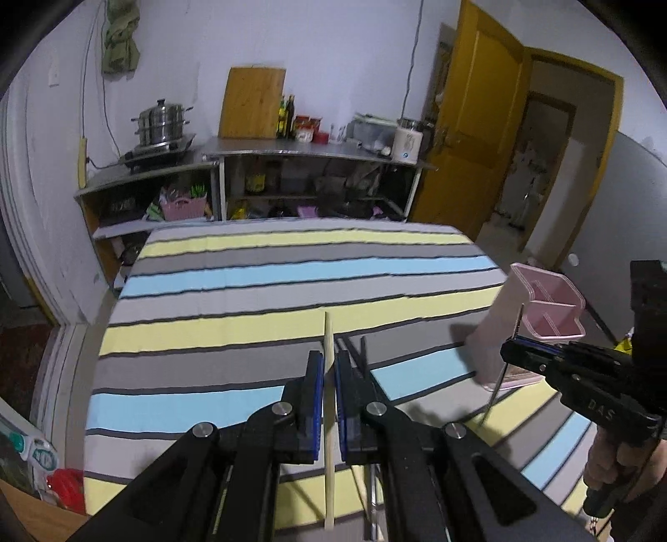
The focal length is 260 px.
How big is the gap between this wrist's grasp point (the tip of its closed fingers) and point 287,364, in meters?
0.161

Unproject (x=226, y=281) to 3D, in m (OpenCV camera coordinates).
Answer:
(-0.153, -0.015, 0.359)

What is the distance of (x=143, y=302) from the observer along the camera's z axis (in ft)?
0.978

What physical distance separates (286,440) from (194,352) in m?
0.243

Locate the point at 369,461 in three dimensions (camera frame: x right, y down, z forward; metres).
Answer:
(0.012, 0.053, 0.066)

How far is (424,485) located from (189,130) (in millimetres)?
1629

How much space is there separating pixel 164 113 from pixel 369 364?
1.266m

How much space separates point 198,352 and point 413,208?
155.0cm

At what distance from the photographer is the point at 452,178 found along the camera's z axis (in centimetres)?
143.0

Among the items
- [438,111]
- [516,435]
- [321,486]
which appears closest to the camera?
[321,486]

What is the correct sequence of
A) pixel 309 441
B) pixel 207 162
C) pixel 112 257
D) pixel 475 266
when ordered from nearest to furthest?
pixel 309 441
pixel 475 266
pixel 207 162
pixel 112 257

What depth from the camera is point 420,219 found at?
157.8 cm

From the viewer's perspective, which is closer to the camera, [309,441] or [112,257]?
[309,441]

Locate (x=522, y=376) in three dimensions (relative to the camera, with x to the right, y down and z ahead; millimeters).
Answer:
(271, 121, 272)

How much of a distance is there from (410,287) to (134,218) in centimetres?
126.6

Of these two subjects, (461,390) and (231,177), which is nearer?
(461,390)

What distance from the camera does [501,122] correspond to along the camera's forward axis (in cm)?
119.0

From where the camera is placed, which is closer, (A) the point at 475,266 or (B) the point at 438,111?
(A) the point at 475,266

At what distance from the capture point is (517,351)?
5.83 inches

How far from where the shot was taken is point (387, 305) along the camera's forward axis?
1.211 ft

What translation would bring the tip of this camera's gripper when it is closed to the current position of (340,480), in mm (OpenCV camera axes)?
(10, 138, 58)

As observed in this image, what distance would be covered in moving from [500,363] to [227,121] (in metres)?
1.537

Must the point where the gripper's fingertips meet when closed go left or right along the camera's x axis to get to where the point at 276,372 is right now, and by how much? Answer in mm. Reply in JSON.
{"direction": "left", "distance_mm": 59}

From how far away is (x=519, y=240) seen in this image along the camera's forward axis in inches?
107.83

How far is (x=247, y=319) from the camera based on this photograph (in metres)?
0.315

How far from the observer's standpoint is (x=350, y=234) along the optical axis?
512 millimetres

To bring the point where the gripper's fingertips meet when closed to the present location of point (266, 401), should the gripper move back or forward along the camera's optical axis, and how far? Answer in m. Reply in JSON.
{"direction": "forward", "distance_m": 0.108}
